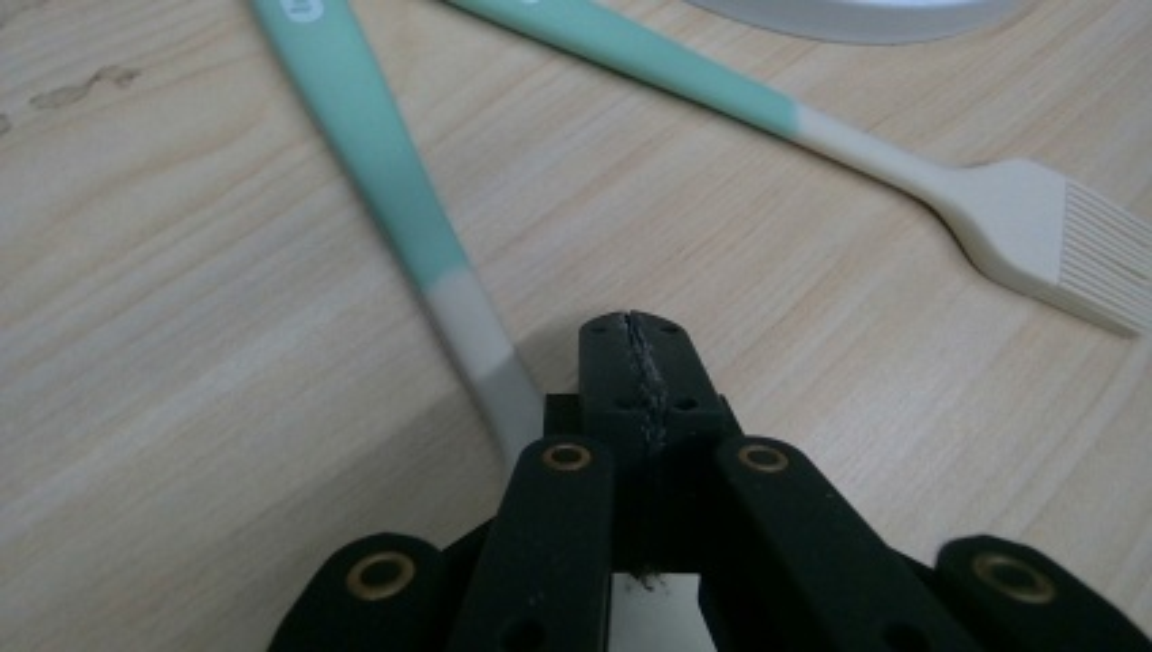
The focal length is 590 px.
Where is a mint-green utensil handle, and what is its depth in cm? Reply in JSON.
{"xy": [313, 33], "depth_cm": 12.0}
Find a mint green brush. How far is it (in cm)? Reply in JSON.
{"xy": [1050, 240], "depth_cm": 13.6}
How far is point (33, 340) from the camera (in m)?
0.100
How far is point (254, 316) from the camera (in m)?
0.107
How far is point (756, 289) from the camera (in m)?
0.127
